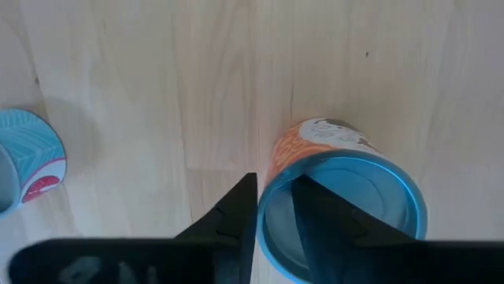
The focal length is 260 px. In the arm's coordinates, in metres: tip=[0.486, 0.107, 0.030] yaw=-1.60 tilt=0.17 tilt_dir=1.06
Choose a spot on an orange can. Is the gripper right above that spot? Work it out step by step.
Orange can: pixel (331, 170)
Where the gripper would land: (276, 185)
Gap right in the image ≈ 0.023 m
Gap up in the image ≈ 0.008 m
Image right, in the arm's axes = (cos(yaw), sin(yaw)) = (cos(-1.60), sin(-1.60)) = (-0.029, -1.000)
Image up, in the arm's axes = (-sin(yaw), cos(yaw)) = (1.000, -0.029)
Move = gap right × image right + gap up × image up = 0.023 × (-0.029, -1.000) + 0.008 × (1.000, -0.029) = (0.007, -0.023) m
Target = tip + move = (0.486, 0.107) + (0.007, -0.023) = (0.493, 0.084) m
Length of the move = √(0.007² + (-0.023)²) = 0.024 m
Lined up (within 0.02 m)? 0.024 ≥ 0.02, so no
